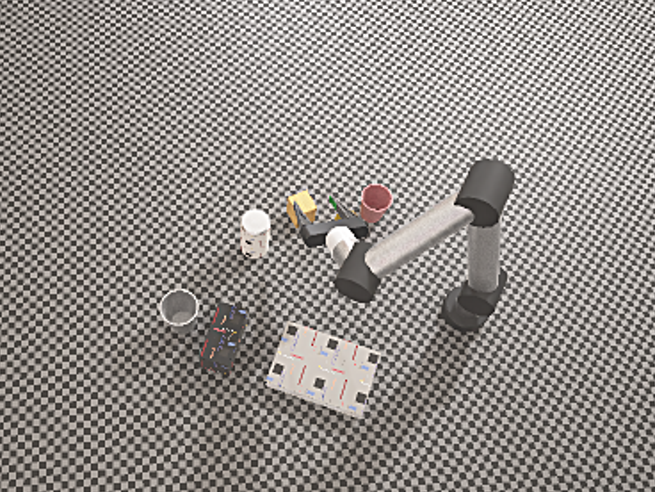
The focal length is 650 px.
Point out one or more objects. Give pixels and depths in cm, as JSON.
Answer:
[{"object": "box", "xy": [223, 337], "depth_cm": 134.1}, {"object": "can", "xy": [255, 232], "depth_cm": 140.5}, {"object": "cup", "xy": [180, 311], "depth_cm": 142.6}, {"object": "book", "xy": [323, 369], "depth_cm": 137.3}]

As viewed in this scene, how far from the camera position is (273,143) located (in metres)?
1.663

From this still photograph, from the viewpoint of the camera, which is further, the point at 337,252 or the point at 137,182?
the point at 137,182

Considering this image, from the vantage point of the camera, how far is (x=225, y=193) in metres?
1.581

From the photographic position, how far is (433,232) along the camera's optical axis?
1146 mm

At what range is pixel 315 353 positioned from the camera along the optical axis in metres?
1.388

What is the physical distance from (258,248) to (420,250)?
43.7 cm

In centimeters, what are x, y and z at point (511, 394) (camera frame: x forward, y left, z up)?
(143.5, -39.9, -32.5)

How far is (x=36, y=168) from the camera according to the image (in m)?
1.553

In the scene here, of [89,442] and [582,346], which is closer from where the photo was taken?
[89,442]

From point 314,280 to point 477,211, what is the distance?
1.633ft

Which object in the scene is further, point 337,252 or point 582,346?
point 582,346

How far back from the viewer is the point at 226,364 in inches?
51.80

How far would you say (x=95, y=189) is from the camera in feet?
5.070

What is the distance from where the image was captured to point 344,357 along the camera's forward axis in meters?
1.391

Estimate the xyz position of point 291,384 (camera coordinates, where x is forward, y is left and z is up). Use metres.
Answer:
(1.351, 0.077, -0.290)

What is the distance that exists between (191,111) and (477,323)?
2.895 ft

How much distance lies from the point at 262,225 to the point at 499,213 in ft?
1.725
